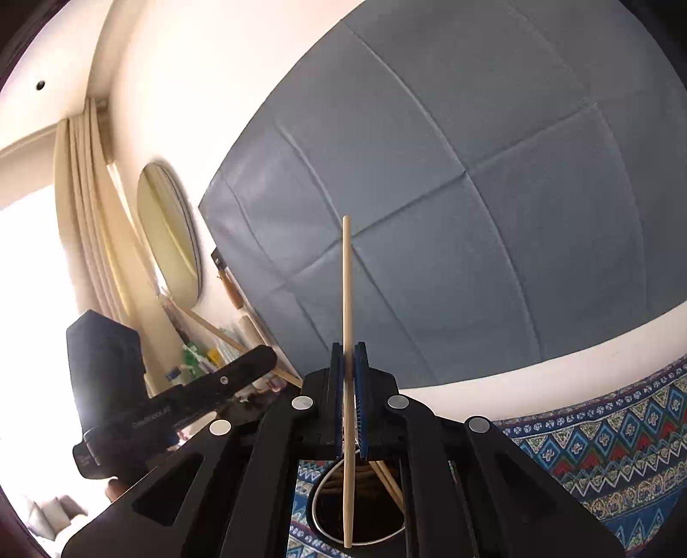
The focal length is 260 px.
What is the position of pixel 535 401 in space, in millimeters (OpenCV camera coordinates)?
(332, 198, 333)

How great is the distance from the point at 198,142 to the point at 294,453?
0.716 meters

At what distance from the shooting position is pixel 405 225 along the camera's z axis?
13.94 inches

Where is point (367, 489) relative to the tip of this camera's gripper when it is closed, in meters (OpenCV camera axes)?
(0.020, 0.140, 0.049)

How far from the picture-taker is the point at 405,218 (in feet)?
1.150

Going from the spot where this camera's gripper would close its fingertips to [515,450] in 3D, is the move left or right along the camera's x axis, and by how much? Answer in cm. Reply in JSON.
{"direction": "right", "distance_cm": 4.8}

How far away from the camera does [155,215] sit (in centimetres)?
79.8

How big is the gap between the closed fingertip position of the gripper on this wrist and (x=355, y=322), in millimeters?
359

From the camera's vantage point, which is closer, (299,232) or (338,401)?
(338,401)

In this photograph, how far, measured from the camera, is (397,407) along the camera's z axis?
77 millimetres

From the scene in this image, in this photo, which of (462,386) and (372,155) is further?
(462,386)

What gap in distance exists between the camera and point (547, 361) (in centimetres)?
30.8

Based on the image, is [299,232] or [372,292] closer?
[372,292]

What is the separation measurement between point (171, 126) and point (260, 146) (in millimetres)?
456

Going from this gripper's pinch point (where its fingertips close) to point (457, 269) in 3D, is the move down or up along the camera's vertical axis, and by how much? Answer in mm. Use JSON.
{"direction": "up", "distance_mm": 60}

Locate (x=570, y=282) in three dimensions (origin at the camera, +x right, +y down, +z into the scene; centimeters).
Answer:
(29.7, -0.5, 25.0)

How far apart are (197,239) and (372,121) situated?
2.049 ft

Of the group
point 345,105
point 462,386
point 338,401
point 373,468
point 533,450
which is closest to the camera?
point 338,401

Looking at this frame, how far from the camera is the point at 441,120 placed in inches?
10.42

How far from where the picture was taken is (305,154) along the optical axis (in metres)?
0.392

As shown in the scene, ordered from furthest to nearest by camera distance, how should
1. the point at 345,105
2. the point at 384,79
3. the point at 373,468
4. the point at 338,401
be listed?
1. the point at 345,105
2. the point at 384,79
3. the point at 373,468
4. the point at 338,401

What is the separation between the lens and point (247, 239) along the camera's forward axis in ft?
1.848

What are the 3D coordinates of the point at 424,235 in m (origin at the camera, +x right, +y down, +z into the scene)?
(0.110, -0.070, 0.345)

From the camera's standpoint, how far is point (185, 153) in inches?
22.62

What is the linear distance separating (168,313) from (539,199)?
1.368m

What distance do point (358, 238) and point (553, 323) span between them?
32.5 centimetres

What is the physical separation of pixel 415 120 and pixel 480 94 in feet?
0.314
